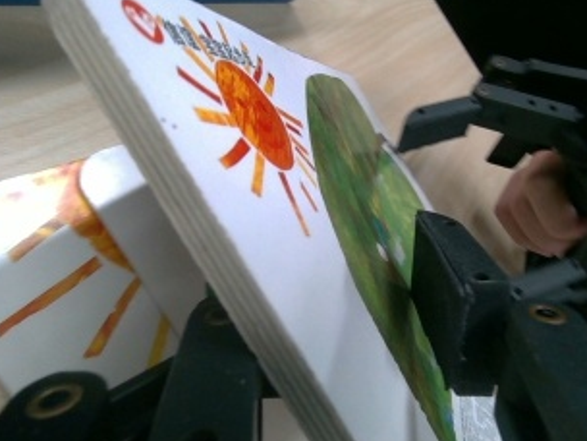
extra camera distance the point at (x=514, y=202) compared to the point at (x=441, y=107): 4.4 cm
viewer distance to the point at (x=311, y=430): 6.3 cm
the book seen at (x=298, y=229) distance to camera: 7.4 cm
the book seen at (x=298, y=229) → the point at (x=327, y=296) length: 1.3 cm
